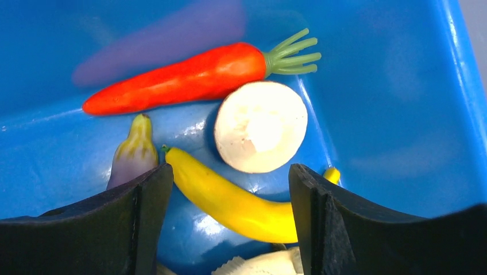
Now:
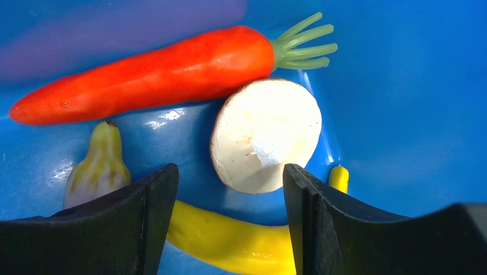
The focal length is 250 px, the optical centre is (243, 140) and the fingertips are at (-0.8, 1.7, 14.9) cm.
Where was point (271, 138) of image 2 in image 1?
[263, 127]
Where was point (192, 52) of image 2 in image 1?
[201, 63]
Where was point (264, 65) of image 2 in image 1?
[257, 71]
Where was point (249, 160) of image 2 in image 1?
[245, 144]
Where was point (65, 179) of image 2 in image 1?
[113, 151]
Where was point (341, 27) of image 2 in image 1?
[328, 39]
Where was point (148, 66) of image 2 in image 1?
[171, 73]
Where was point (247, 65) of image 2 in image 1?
[243, 71]
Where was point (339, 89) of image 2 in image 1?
[328, 90]
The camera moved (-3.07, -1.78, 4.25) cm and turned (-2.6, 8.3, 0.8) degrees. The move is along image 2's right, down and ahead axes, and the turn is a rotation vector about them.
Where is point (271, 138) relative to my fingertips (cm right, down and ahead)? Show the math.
Same point in image 1: (263, 127)
Lens distortion: small
Without the rotation = (263, 127) rotated by (2.6, -8.3, -0.8) degrees = (226, 116)
Parallax in x = 226 - 271 = -45 px
Pixels from centre = 226 - 243 = -17 px
Depth = (focal length * move right - pixels from centre * move ahead) / parallax = (250 * (-3.07) - (-17) * 4.25) / (-45) = (-767.5 - (-72.25)) / (-45) = -695.25 / (-45) = 15.4 cm
Right of the camera = (x - centre x) * depth / focal length = (271 - 243) * 15.4 / 250 = 1.7 cm
Down from the camera = (y - centre y) * depth / focal length = (138 - 140) * 15.4 / 250 = -0.1 cm
From the fingertips = (right, down, depth) - fingertips = (1.7, -0.1, 15.4) - (-0.8, 1.7, 14.9) = (2.5, -1.8, 0.5) cm
Between the fingers? no
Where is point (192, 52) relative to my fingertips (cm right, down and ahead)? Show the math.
Same point in image 1: (201, 63)
Lens distortion: small
Without the rotation = (201, 63) rotated by (2.6, -8.3, -0.8) degrees = (160, 48)
Parallax in x = 160 - 192 = -32 px
Pixels from centre = 160 - 243 = -83 px
Depth = (focal length * move right - pixels from centre * move ahead) / parallax = (250 * (-3.07) - (-83) * 4.25) / (-32) = (-767.5 - (-352.75)) / (-32) = -414.75 / (-32) = 13.0 cm
Right of the camera = (x - centre x) * depth / focal length = (192 - 243) * 13.0 / 250 = -2.7 cm
Down from the camera = (y - centre y) * depth / focal length = (52 - 140) * 13.0 / 250 = -4.6 cm
From the fingertips = (right, down, depth) - fingertips = (-2.7, -4.6, 13.0) - (-0.8, 1.7, 14.9) = (-1.9, -6.3, -1.9) cm
Between the fingers? no
